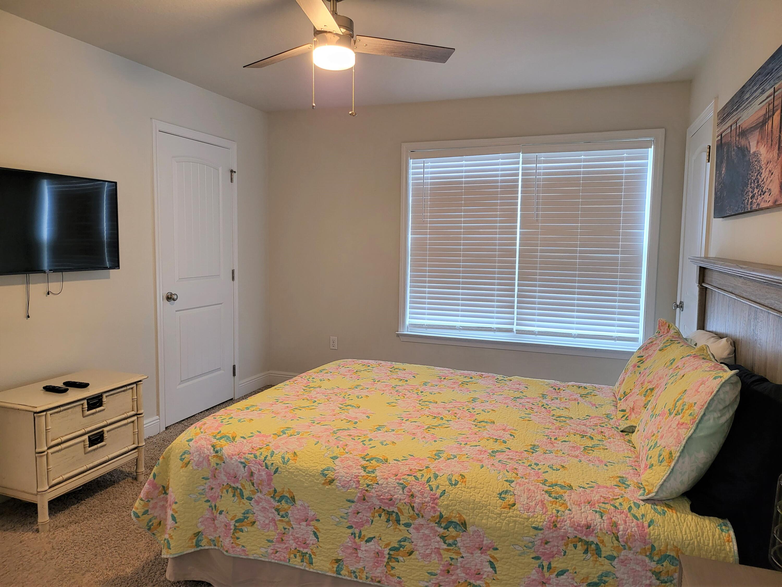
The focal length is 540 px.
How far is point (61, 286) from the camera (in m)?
2.95
